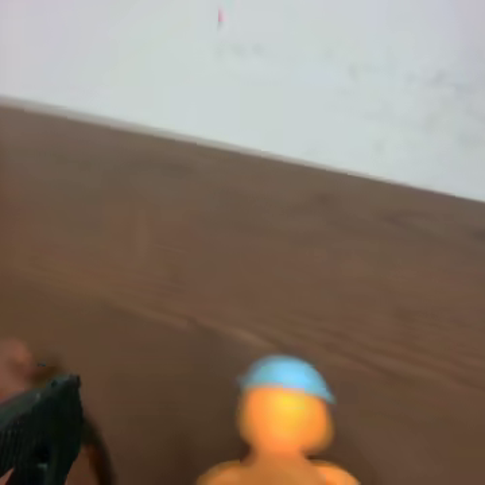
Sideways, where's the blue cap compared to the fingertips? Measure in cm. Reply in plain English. Compared with the fingertips, the blue cap sits off to the side by 0.4 centimeters to the left.
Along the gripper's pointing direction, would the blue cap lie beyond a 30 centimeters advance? no
